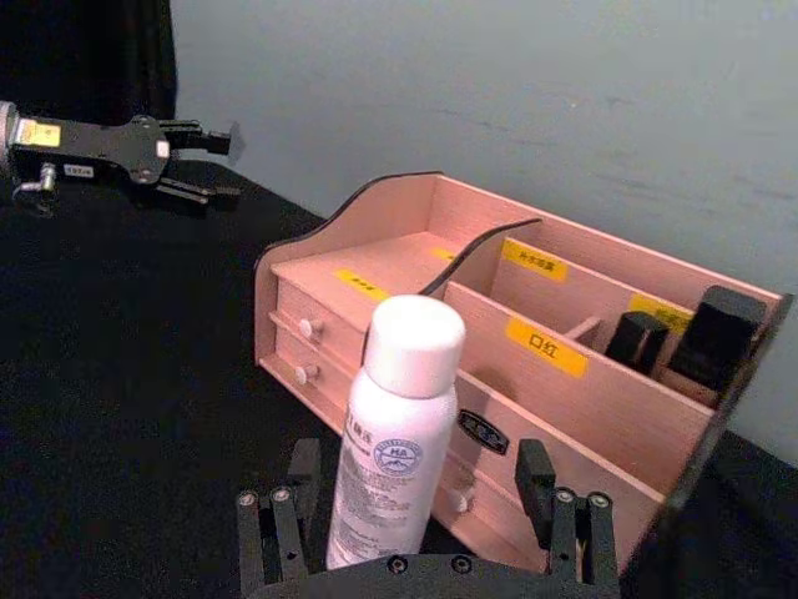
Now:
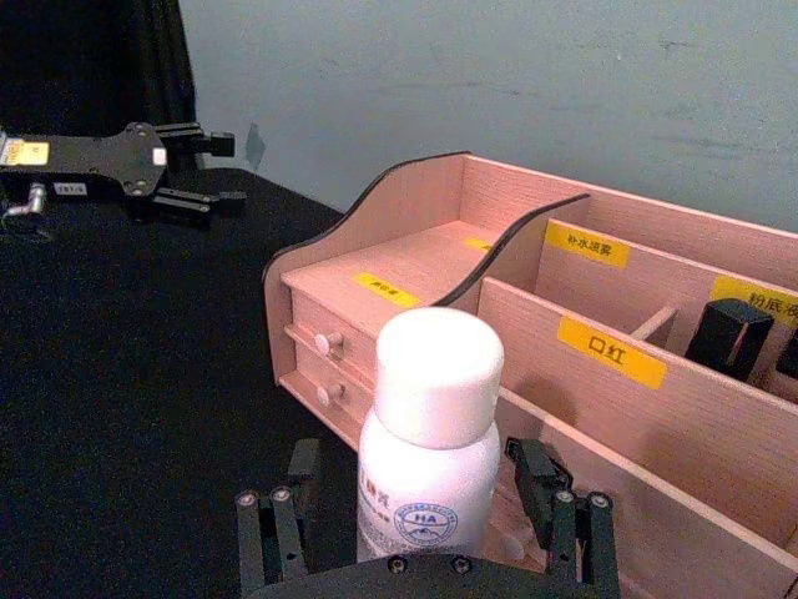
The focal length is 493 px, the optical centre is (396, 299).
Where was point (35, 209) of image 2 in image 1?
[47, 186]
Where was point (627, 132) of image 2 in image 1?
[576, 169]
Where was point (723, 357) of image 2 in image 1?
[631, 356]
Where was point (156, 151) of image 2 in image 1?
[160, 144]
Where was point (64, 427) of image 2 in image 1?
[58, 390]
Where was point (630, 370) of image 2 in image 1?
[560, 362]
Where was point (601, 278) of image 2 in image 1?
[544, 290]
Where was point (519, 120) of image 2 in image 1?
[485, 148]
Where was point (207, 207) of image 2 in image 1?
[205, 200]
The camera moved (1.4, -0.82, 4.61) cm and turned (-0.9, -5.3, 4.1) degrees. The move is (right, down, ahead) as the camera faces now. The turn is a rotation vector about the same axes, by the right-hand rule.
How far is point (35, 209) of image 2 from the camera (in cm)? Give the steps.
Same point in image 1: (47, 186)
Lens distortion: small
Without the rotation = (47, 186) rotated by (0.9, 5.3, -4.1) degrees = (104, 207)
Disparity in x = 104 - 35 = 69 px
Pixels from centre = 104 - 396 = -292 px
Depth = (focal length * move right - pixels from centre * move ahead) / disparity = (493 * 1.4 - (-292) * 4.61) / 69 = (690.2 - (-1346.12)) / 69 = 2036.32 / 69 = 29.5 cm
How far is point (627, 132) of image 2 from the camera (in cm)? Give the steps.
Same point in image 1: (576, 169)
Lens distortion: small
Without the rotation = (576, 169) rotated by (0.9, 5.3, -4.1) degrees = (620, 141)
Disparity in y = 141 - 132 = 9 px, too small to triangulate
Depth ~ 37.4 cm
